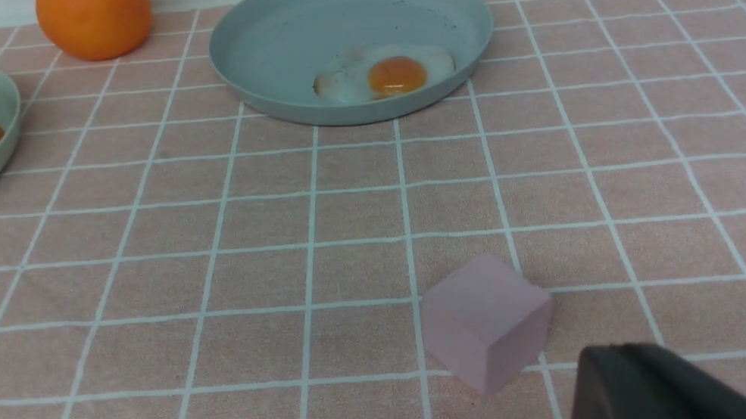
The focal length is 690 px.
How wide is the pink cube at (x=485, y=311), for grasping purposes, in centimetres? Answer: Something like 5.0 centimetres.
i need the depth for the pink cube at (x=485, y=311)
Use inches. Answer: It's about 10.0 inches away.
